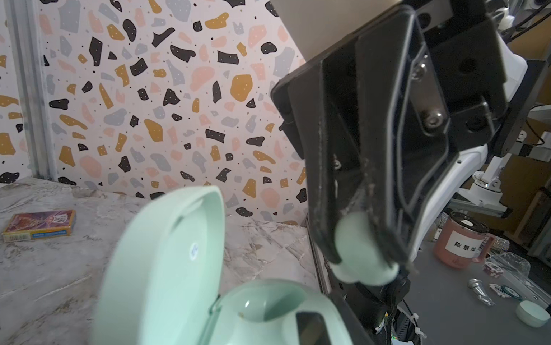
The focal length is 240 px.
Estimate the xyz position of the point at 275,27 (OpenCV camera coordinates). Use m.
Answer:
(-0.001, -0.321, 0.570)

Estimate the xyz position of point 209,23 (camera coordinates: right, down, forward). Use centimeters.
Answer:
(-15.5, -32.7, 56.3)

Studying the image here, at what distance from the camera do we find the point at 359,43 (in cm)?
9.9

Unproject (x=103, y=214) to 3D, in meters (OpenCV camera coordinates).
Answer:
(-0.374, 0.085, 0.522)

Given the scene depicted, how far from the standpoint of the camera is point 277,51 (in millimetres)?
586

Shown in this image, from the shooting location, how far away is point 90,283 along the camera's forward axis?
0.375 metres

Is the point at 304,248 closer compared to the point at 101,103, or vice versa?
the point at 304,248

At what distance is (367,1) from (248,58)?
0.527 meters

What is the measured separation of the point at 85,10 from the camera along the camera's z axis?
0.541 m

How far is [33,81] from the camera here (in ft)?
1.842

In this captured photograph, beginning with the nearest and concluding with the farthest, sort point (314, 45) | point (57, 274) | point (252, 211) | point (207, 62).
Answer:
point (314, 45)
point (57, 274)
point (207, 62)
point (252, 211)

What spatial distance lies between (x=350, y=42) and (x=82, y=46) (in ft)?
2.319

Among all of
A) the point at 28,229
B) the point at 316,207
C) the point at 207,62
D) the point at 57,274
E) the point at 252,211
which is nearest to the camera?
the point at 316,207

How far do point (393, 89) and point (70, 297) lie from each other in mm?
472

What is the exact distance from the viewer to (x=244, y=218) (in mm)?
623

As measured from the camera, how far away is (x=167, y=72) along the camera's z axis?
0.592 m

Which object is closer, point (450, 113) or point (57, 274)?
point (450, 113)

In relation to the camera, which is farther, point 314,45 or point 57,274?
point 57,274

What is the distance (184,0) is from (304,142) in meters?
0.615

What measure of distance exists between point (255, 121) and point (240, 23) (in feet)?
0.708

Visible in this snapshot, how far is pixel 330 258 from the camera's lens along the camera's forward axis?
0.072 meters

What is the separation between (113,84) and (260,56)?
36.9cm

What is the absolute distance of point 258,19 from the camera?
1.849ft
